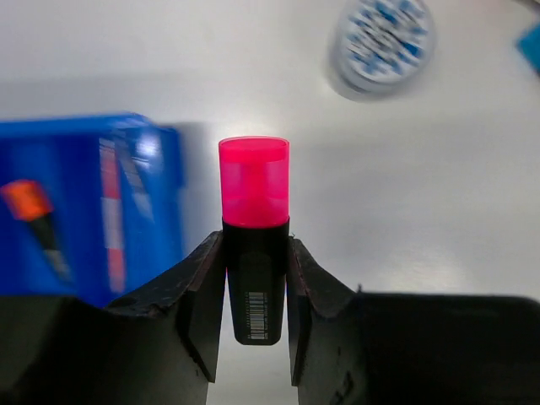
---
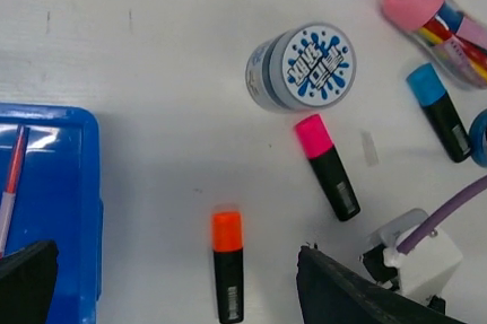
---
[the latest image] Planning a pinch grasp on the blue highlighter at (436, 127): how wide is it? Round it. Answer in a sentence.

The blue highlighter at (436, 127) has a width of 1 in.

